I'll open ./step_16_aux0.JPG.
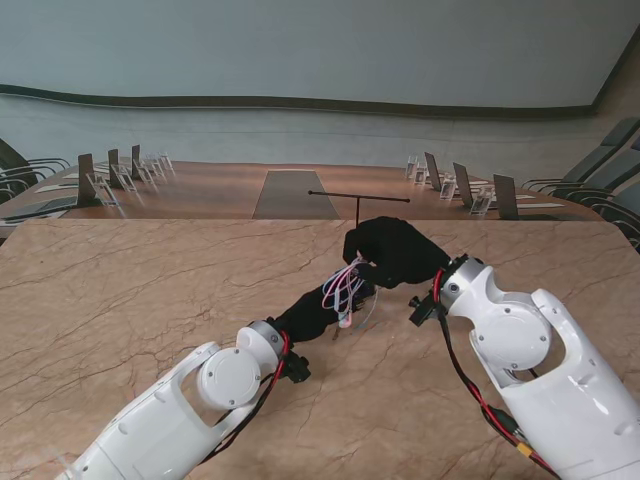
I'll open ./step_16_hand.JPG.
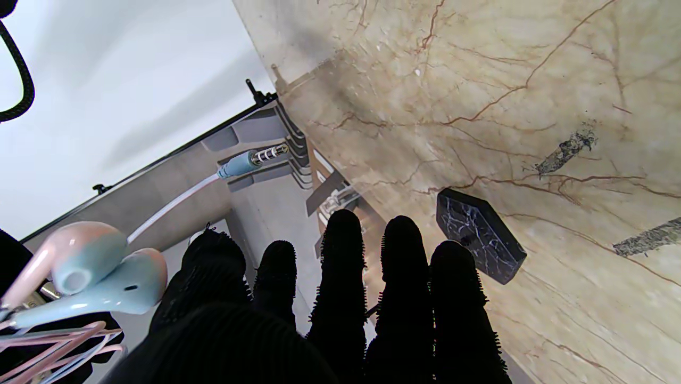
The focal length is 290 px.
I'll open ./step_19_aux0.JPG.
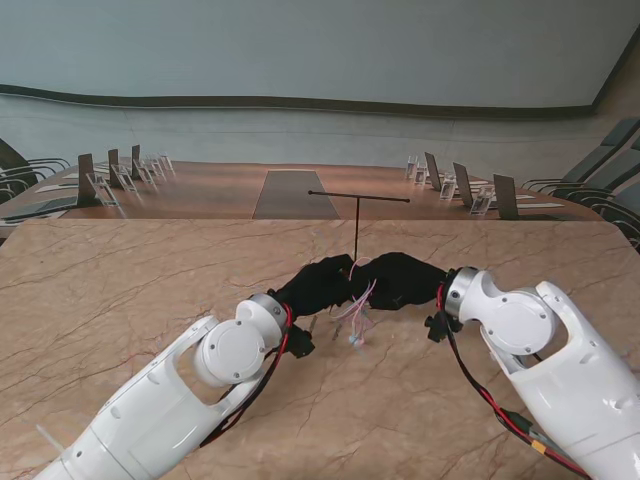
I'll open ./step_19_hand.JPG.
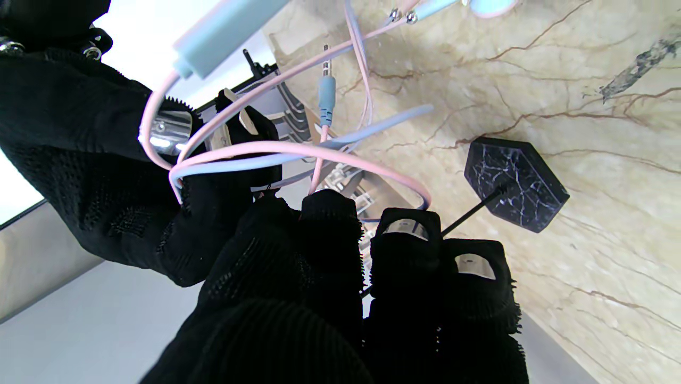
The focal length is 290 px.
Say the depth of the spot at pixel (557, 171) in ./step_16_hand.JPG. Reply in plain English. The range from the camera to the spot at pixel (557, 171) in ./step_16_hand.JPG is 159 millimeters.
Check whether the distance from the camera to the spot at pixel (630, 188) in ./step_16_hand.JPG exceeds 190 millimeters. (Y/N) N
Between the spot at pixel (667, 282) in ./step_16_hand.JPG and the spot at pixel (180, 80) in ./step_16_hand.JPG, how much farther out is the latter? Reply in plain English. With the spot at pixel (667, 282) in ./step_16_hand.JPG set to zero depth, the spot at pixel (180, 80) in ./step_16_hand.JPG sits at 1256 millimeters.
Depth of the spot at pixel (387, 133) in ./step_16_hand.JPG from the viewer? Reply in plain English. Relative to the camera, the spot at pixel (387, 133) in ./step_16_hand.JPG sits at a depth of 325 millimeters.
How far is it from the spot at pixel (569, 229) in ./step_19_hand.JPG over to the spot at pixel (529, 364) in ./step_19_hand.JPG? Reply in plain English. In the real scene, the spot at pixel (569, 229) in ./step_19_hand.JPG and the spot at pixel (529, 364) in ./step_19_hand.JPG are separated by 270 millimeters, point to point.
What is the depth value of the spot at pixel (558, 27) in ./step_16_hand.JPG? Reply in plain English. As far as I can tell, the spot at pixel (558, 27) in ./step_16_hand.JPG is 119 millimeters from the camera.
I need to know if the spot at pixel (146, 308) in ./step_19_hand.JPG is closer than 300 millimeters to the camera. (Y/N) N
